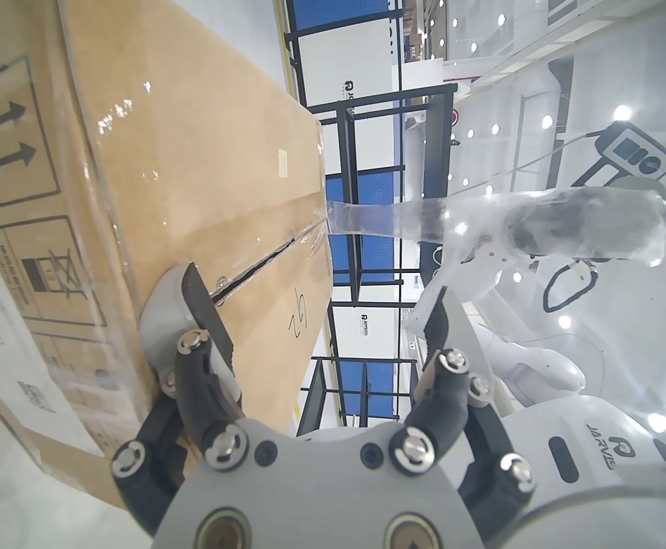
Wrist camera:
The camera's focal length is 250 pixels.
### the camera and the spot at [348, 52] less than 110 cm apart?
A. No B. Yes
A.

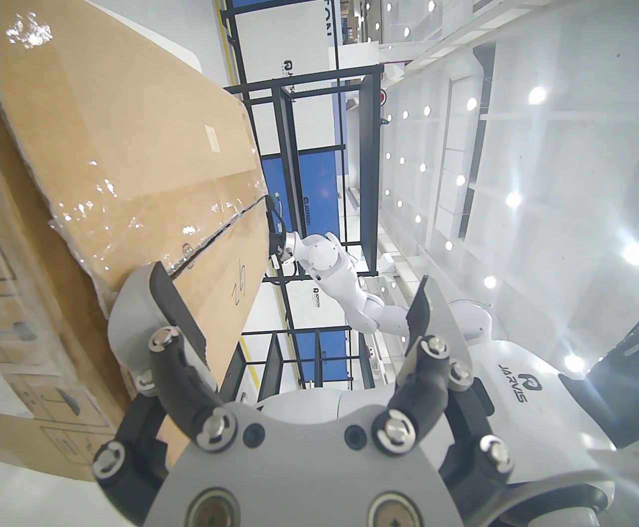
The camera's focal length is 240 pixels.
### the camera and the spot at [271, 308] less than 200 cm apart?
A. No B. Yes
A.

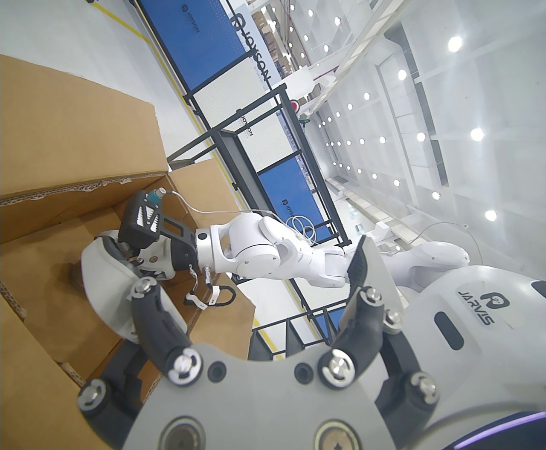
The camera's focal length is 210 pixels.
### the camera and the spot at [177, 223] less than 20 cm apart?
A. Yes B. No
B.

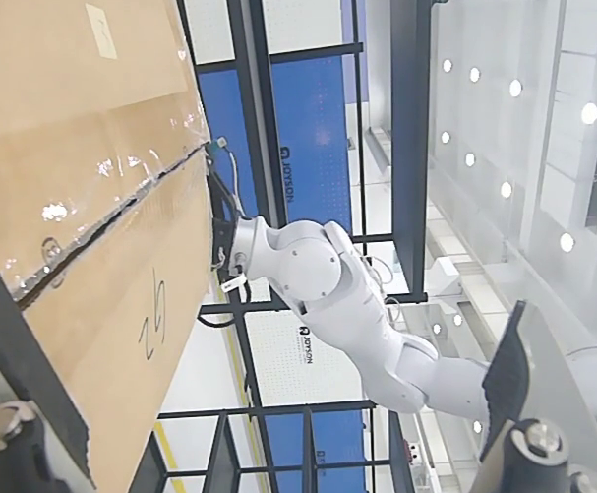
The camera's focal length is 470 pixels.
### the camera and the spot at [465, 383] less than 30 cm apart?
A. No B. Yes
A.

